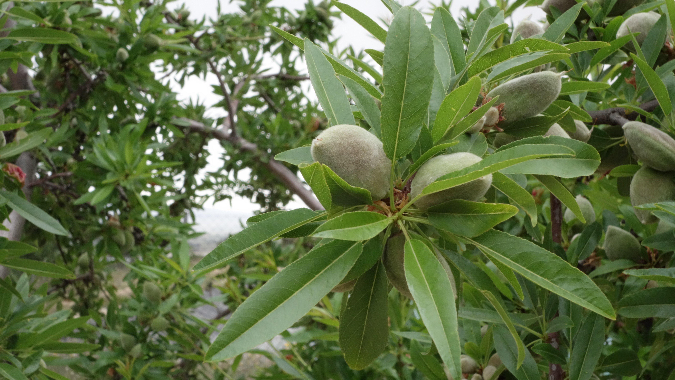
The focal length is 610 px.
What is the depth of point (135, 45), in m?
0.67
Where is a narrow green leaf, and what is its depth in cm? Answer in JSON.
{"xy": [284, 299], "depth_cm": 23.2}
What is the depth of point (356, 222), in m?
0.24
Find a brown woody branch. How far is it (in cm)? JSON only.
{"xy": [260, 158], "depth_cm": 84.2}
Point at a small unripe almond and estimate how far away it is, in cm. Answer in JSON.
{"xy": [442, 170], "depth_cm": 25.0}
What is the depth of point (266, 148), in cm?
89.3
